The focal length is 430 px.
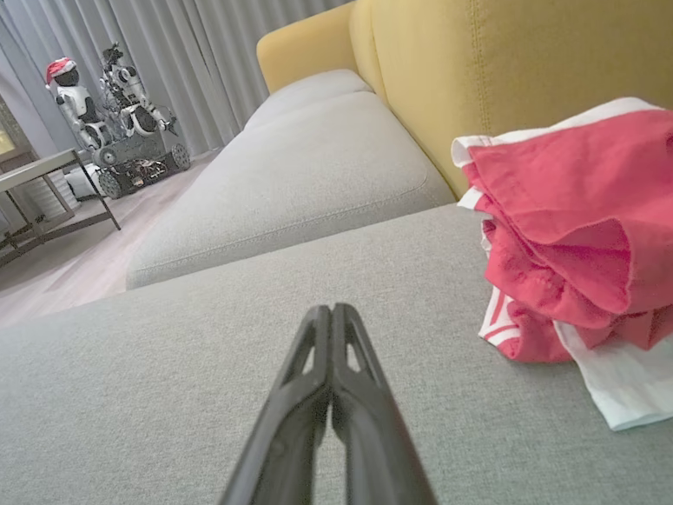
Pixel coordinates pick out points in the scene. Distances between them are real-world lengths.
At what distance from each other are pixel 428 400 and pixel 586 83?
464 millimetres

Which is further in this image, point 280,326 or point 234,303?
point 234,303

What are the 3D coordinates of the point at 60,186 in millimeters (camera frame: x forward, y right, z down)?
(3180, -2072, -496)

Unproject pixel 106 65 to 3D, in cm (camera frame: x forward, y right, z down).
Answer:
(321.0, -170.9, -138.6)

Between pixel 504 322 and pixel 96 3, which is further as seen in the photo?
pixel 96 3

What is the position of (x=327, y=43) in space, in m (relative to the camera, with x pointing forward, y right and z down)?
(2.686, -0.054, -1.262)

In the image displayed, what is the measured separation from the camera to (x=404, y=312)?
286 millimetres

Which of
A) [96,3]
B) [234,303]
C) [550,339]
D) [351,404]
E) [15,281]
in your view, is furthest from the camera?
[96,3]

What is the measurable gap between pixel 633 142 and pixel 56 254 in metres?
2.642

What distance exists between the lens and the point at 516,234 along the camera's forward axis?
212 mm

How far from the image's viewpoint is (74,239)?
2.438 m

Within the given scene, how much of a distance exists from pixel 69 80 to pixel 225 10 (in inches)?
52.29

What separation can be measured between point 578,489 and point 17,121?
418.3 centimetres

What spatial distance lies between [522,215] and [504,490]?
4.81 inches

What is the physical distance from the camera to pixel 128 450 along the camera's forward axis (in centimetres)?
24.9

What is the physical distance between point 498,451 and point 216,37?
12.741ft

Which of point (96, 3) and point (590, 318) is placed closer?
point (590, 318)

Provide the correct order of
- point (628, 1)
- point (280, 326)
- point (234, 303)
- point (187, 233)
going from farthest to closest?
point (187, 233), point (628, 1), point (234, 303), point (280, 326)

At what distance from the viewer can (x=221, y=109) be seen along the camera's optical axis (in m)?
3.704

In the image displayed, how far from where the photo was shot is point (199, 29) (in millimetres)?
3448

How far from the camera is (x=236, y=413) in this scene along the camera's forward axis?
0.818ft

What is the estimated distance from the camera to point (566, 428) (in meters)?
0.186

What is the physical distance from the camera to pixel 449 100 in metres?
0.607
